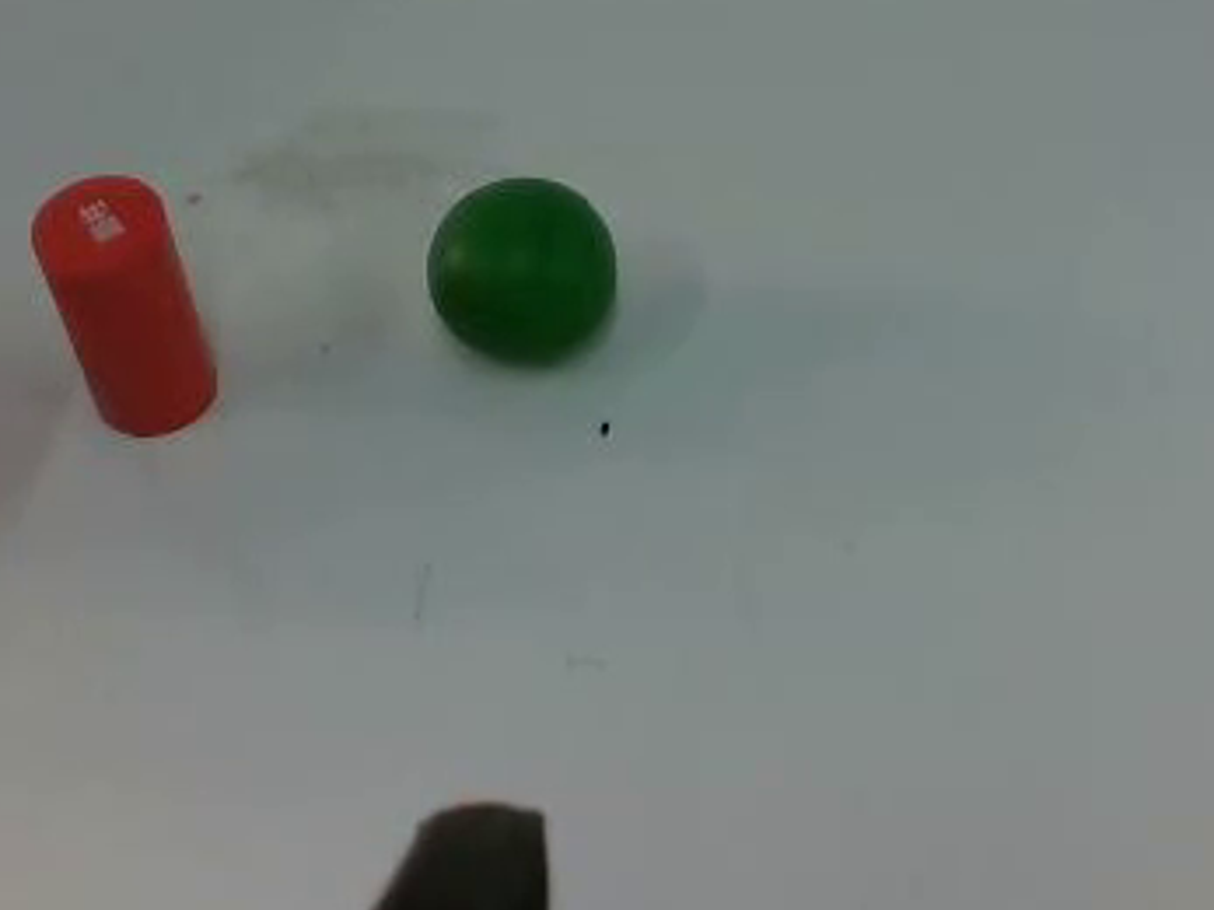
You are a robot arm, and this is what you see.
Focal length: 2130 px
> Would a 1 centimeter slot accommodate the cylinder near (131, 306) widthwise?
no
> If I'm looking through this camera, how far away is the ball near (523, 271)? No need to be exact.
48 centimeters
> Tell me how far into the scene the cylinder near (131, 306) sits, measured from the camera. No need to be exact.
46 centimeters
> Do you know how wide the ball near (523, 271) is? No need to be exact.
4 centimeters
